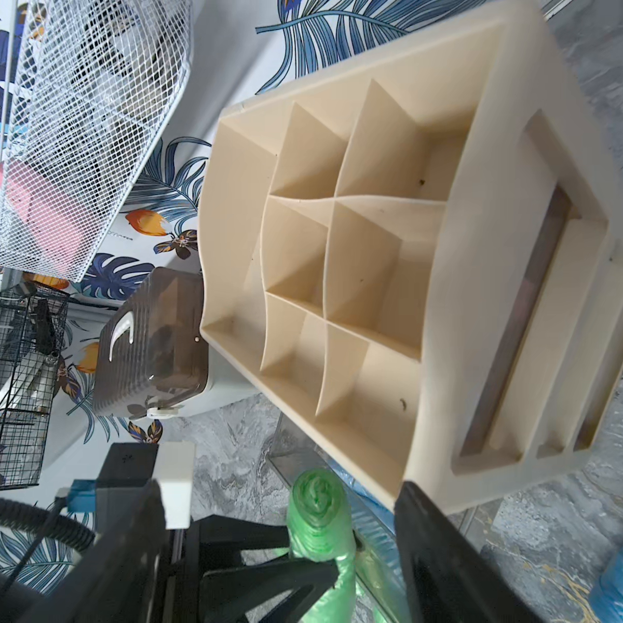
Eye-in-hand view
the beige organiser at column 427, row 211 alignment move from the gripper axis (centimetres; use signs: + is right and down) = (5, -6)
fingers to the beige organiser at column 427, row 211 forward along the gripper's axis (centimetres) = 6
